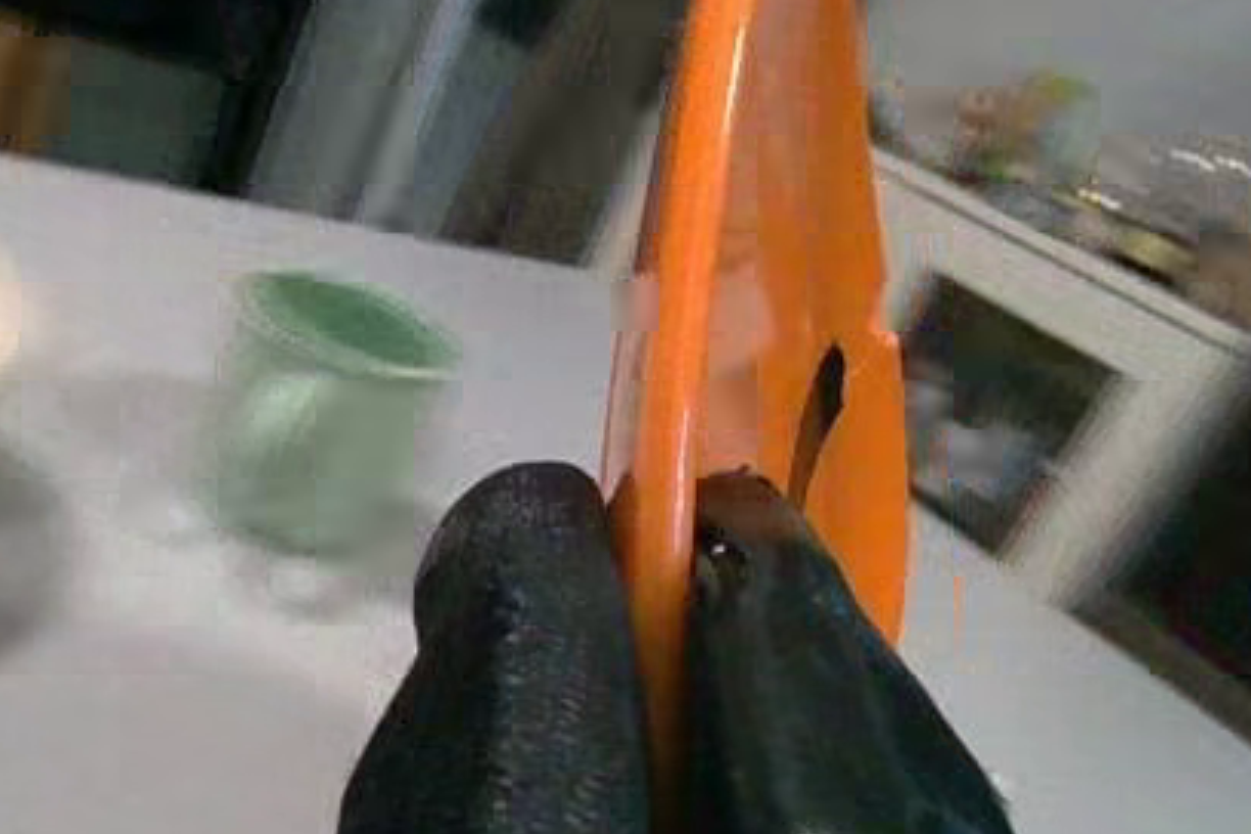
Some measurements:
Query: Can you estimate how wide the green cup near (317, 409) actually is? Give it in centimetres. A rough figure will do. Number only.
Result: 7
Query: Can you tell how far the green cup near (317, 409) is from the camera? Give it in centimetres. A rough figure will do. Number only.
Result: 44
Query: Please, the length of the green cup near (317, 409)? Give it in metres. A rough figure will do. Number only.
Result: 0.11
